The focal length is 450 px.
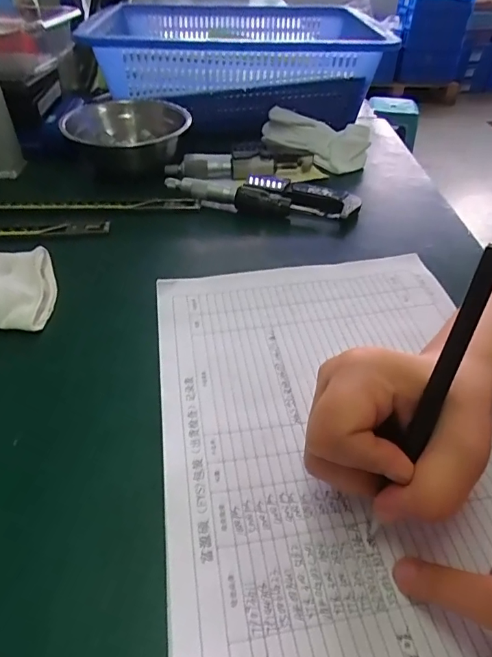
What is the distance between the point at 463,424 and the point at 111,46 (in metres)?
0.472

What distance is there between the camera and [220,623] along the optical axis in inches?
7.27

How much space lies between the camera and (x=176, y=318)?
316 mm

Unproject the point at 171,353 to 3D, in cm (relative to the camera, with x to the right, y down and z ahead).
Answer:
(-4.7, 1.6, 29.0)

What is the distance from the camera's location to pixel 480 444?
7.11 inches

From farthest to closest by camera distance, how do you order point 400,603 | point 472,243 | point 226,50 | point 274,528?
1. point 226,50
2. point 472,243
3. point 274,528
4. point 400,603

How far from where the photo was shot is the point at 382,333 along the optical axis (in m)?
0.307

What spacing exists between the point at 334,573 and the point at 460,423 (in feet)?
0.283

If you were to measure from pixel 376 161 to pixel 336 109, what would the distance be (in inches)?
3.02

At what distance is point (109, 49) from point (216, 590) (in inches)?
19.07

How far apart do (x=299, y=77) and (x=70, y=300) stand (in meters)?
0.347

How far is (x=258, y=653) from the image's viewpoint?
0.580 feet

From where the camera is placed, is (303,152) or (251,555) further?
(303,152)

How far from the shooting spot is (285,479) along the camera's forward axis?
0.758 ft

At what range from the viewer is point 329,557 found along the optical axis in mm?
204

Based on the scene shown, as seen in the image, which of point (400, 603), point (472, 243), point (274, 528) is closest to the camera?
point (400, 603)

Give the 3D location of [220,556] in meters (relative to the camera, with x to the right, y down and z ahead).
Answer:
(-0.011, 0.102, 0.204)

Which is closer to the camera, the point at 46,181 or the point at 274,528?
the point at 274,528

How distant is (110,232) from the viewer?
0.396 metres

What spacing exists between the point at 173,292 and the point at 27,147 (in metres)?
0.271

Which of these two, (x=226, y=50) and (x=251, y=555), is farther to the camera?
(x=226, y=50)

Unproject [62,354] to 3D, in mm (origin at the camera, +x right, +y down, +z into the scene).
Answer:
(-132, 19, 330)

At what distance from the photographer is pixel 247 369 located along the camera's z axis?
284mm
